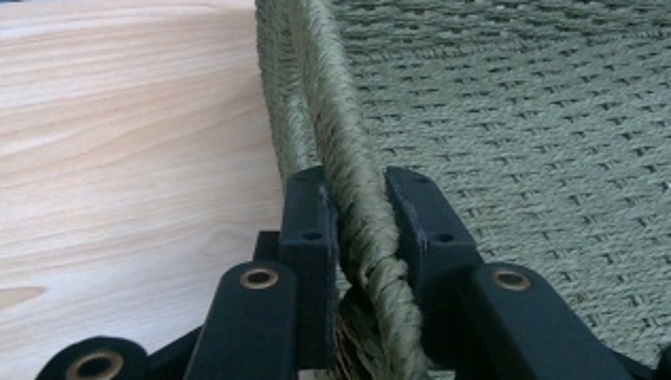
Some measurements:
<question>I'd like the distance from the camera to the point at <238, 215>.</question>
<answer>~20.2 centimeters</answer>
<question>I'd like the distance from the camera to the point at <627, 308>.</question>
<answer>~19.0 centimeters</answer>
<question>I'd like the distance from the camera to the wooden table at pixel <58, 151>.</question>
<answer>~21.4 centimeters</answer>
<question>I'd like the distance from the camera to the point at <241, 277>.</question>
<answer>~7.3 centimeters</answer>
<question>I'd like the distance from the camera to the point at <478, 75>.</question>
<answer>~25.4 centimeters</answer>
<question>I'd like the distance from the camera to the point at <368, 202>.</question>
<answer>~9.2 centimeters</answer>
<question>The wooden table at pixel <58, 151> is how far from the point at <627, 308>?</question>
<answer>~26.0 centimeters</answer>
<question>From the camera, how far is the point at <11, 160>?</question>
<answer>~21.0 centimeters</answer>
